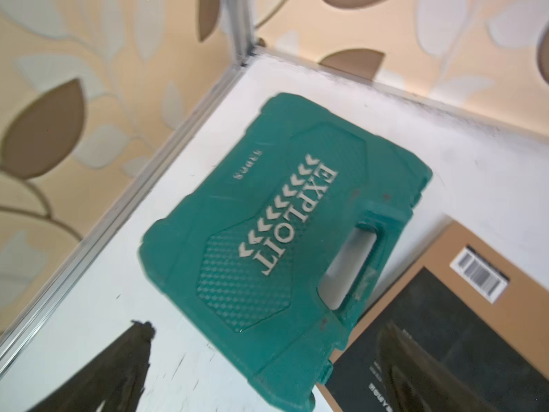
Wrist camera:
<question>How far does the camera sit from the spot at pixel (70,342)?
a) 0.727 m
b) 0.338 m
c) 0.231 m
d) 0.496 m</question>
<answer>c)</answer>
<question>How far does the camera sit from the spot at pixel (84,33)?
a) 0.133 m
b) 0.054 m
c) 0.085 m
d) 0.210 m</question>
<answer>d)</answer>
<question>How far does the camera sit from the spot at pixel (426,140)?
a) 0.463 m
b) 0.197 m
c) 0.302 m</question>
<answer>c)</answer>
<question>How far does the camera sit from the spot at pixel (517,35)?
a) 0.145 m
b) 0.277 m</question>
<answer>b)</answer>
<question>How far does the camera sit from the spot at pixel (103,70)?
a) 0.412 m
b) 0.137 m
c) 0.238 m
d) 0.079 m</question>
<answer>c)</answer>
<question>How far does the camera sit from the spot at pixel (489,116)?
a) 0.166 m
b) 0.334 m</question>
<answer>b)</answer>
